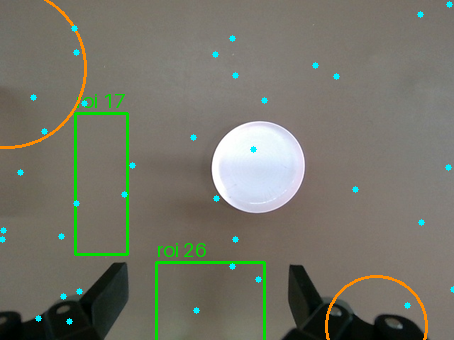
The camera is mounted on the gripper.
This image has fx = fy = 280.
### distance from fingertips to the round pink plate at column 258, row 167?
Measured at the fingertips, my distance to the round pink plate at column 258, row 167 is 41.1 centimeters.

